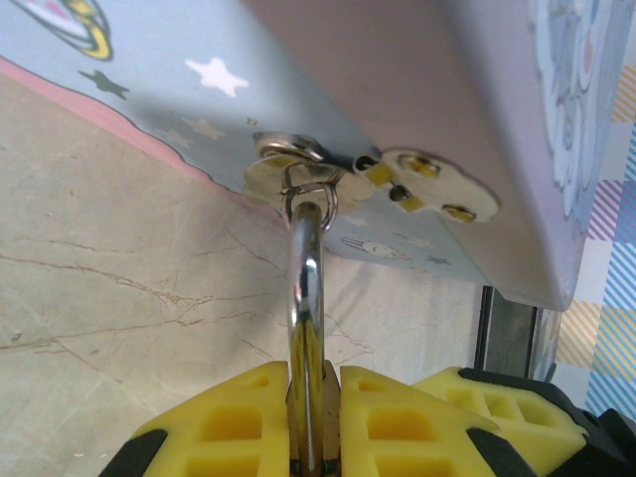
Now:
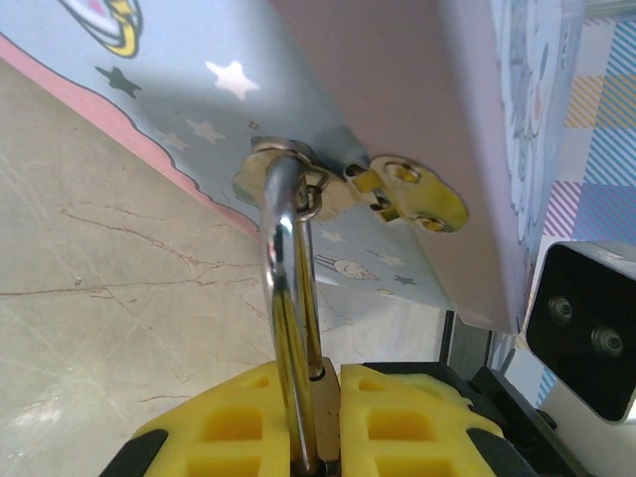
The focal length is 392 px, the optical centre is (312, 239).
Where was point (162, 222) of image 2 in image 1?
[129, 255]
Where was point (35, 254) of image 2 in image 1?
out of view
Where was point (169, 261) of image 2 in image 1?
[140, 301]
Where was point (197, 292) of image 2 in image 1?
[179, 334]
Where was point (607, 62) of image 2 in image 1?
out of view
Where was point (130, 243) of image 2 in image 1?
[87, 284]
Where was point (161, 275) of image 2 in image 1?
[131, 318]
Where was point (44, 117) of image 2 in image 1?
out of view
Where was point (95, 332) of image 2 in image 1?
[44, 395]
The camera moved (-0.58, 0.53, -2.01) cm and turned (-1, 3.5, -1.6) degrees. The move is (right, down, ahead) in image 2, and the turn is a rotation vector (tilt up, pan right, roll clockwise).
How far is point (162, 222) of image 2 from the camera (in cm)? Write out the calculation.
In image 1: (129, 255)
Lens distortion: small
Without the rotation = (129, 255) rotated by (1, -3.5, 1.6) degrees = (99, 243)
Disparity in x = 99 - 162 = -63 px
Pixels from centre = 99 - 312 = -213 px
Depth = (focal length · move right - pixels from centre · move ahead) / disparity = (392 · (-0.58) - (-213) · (-2.01)) / (-63) = (-227.36 - 428.13) / (-63) = -655.49 / (-63) = 10.4 cm
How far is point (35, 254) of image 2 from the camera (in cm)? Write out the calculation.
In image 1: out of view, so can't triangulate
Estimated depth ≈ 7.9 cm
